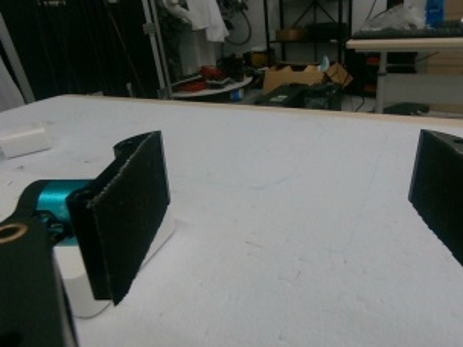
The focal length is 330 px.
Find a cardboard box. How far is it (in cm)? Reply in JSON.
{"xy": [288, 73], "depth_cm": 266.0}
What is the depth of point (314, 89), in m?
1.89
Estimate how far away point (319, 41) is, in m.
3.16
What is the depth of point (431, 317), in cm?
16.6
